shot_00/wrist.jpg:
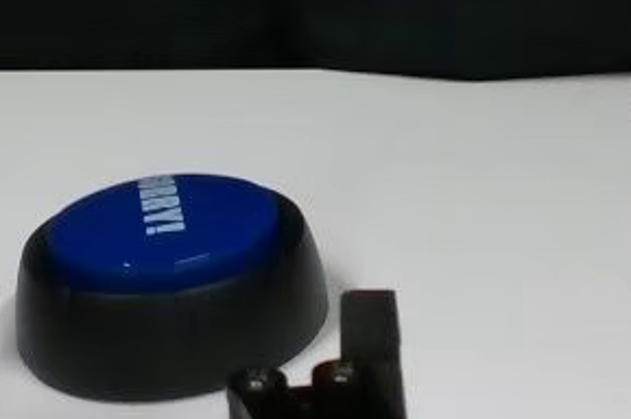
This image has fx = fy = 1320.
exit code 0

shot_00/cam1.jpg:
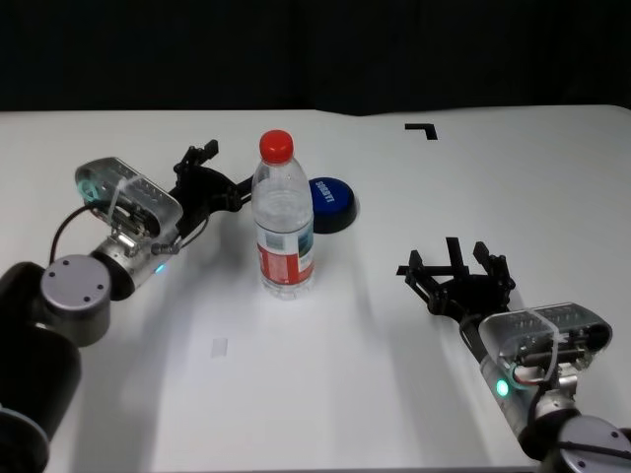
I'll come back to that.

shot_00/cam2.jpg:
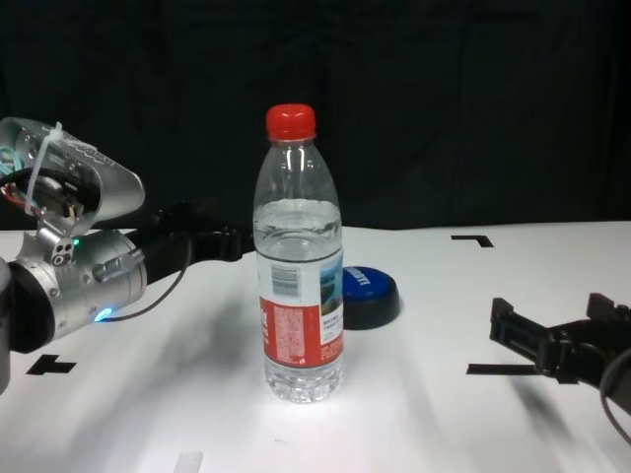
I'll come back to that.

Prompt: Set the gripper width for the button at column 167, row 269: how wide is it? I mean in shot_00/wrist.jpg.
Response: around 8.4 centimeters

